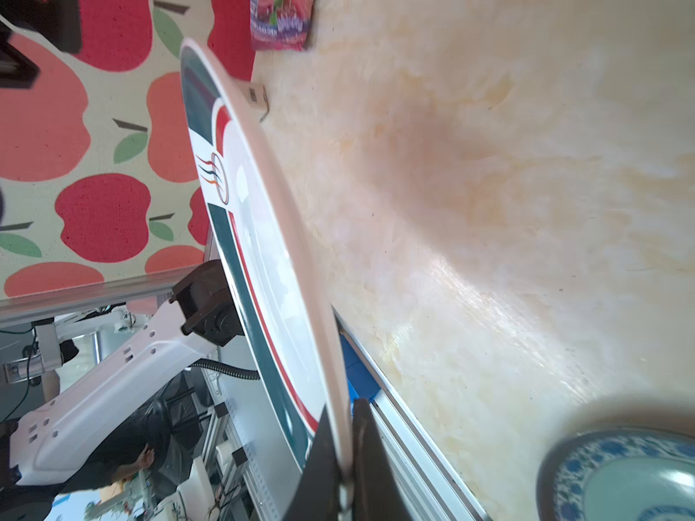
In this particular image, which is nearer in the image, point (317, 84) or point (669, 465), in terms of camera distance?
point (669, 465)

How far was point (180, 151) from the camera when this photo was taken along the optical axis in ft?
1.71

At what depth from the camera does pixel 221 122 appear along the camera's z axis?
11.9cm

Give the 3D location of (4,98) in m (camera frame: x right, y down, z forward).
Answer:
(-0.432, -0.190, 0.354)

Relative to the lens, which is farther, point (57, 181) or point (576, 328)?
point (57, 181)

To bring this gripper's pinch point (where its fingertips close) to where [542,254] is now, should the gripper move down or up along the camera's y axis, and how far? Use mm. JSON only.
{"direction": "up", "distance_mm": 51}

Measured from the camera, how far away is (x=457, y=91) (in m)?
0.23

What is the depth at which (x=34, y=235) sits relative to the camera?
0.47 metres

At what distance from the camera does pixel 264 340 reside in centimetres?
17.7

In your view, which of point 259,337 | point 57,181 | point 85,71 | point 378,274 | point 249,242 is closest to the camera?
point 249,242

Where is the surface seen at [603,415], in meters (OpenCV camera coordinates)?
(0.168, 0.095, 0.197)

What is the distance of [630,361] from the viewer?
0.18 meters

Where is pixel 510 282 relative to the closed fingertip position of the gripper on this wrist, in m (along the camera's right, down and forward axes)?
(0.126, -0.031, 0.128)

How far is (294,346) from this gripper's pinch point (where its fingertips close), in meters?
0.05

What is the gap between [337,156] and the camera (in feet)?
1.08

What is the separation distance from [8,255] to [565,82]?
2.453ft

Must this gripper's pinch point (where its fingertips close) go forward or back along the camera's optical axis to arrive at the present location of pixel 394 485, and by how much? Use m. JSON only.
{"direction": "back", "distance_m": 0.035}

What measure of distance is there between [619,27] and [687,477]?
0.800ft

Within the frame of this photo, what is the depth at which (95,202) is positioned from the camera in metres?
0.49

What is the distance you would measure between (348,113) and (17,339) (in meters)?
0.83

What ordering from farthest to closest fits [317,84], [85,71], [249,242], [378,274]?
[85,71] → [317,84] → [378,274] → [249,242]

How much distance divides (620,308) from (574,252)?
3.9 cm

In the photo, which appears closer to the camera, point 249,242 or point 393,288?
point 249,242

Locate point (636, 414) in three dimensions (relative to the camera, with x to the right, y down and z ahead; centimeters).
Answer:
(17.9, 8.9, 18.6)

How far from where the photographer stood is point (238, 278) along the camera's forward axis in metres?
0.19

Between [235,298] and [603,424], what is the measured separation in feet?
0.84

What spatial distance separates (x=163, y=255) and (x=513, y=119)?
0.69m
